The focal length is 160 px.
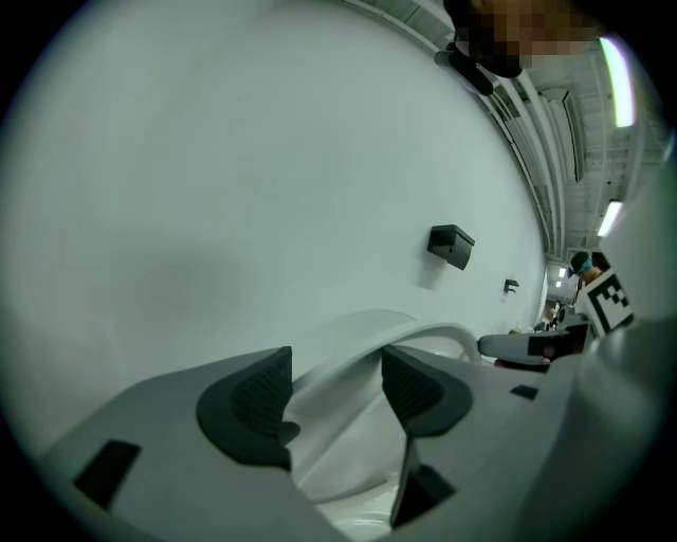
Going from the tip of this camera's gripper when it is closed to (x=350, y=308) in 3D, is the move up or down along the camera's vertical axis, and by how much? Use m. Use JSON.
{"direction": "down", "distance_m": 0.068}

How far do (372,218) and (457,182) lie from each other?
0.547m

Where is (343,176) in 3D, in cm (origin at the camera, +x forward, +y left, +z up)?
(42.5, -1.9, 27.3)

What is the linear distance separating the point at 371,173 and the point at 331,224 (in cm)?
22.0

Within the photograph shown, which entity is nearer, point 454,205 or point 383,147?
point 383,147

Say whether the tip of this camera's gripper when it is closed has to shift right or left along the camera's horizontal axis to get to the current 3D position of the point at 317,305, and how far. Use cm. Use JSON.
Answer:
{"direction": "left", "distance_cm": 6.2}

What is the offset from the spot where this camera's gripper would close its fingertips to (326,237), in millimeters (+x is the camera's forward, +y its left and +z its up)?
(324, 37, 142)

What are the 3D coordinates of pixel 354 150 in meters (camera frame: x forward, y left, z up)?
(0.425, -0.056, 0.368)

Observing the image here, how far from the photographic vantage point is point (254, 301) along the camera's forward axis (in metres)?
0.392

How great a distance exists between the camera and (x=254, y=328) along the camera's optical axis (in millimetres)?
397

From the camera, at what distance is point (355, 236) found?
0.461 m

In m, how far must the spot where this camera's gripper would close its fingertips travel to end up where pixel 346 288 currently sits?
0.363

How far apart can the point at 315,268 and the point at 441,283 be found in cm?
54.9

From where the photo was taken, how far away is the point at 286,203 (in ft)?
1.273

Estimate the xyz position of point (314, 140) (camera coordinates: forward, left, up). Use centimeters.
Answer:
(38.4, 6.3, 37.4)

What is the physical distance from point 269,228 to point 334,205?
0.188 m

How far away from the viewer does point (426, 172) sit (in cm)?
52.5

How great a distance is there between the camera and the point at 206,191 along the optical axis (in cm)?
31.6

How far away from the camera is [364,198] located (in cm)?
45.5

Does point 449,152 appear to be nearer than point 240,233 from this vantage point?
No

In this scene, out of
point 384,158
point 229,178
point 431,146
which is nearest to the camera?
point 229,178

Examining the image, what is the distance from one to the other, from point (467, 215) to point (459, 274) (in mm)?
300

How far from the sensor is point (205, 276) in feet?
1.125

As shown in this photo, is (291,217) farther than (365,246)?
No

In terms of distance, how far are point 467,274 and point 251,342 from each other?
0.976 metres

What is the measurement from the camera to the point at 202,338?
1.149 feet

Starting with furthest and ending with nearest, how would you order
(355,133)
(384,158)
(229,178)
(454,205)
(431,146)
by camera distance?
(454,205) → (431,146) → (384,158) → (355,133) → (229,178)
